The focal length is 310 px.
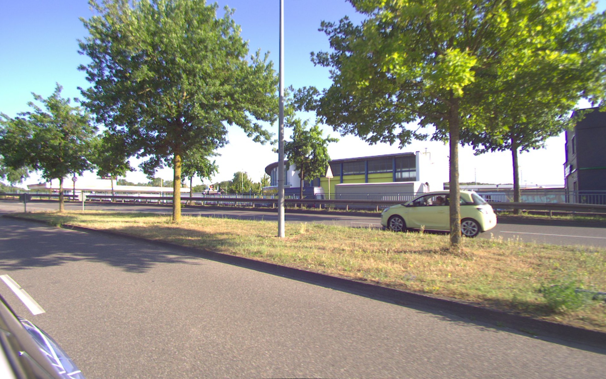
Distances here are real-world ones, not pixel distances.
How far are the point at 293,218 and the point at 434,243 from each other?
34.8 ft

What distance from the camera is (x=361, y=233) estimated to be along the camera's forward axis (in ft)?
32.3

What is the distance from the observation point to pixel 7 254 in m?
8.01

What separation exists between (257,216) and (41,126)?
15.5 metres

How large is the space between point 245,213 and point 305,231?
1220 cm

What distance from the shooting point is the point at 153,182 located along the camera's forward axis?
50.3 ft

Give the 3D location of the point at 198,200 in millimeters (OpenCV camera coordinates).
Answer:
(-8691, 1027, 27359)

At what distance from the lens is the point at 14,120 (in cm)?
1966

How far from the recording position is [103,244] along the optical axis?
363 inches

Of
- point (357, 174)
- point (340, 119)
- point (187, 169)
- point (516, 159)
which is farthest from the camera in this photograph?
point (357, 174)

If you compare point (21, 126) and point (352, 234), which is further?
point (21, 126)

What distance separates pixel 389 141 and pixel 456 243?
2.87m

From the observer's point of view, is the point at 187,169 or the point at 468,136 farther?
the point at 187,169

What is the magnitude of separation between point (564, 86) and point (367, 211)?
16.8 metres

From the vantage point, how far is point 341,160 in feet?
117

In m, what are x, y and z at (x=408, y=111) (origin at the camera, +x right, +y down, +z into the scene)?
(2.18, -1.49, 6.23)

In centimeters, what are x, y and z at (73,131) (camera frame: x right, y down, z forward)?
(-1479, -366, 2069)

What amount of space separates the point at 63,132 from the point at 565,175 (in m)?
40.7

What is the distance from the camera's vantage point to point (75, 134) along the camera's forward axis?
67.4 feet

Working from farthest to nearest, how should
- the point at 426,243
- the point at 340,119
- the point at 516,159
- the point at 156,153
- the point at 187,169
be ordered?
the point at 187,169 → the point at 516,159 → the point at 156,153 → the point at 426,243 → the point at 340,119

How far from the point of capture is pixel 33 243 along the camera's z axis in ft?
32.4

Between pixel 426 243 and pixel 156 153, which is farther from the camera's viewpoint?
pixel 156 153

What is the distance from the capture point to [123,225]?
1265 cm
